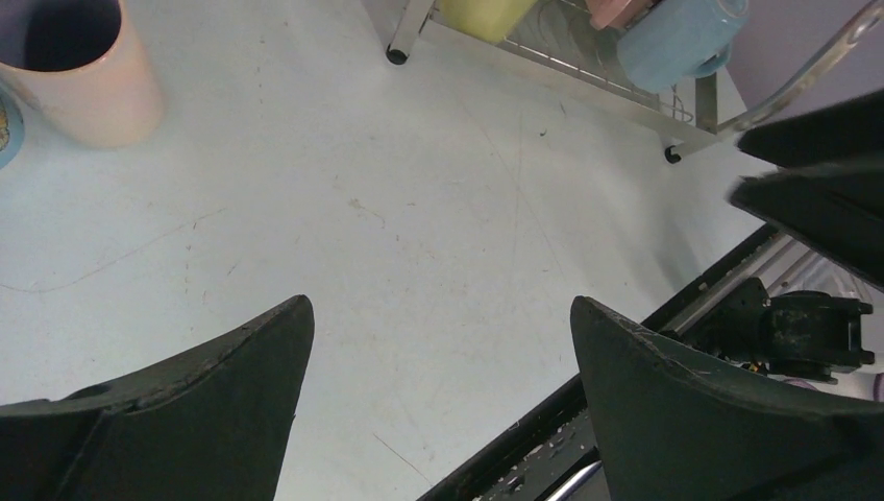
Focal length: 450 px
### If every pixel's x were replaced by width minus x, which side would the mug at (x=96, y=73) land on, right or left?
Right.

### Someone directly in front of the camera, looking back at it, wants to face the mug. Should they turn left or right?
Right.

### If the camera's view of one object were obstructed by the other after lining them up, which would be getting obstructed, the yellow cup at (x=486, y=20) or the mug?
The yellow cup.

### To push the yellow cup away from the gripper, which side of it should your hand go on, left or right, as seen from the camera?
Left.

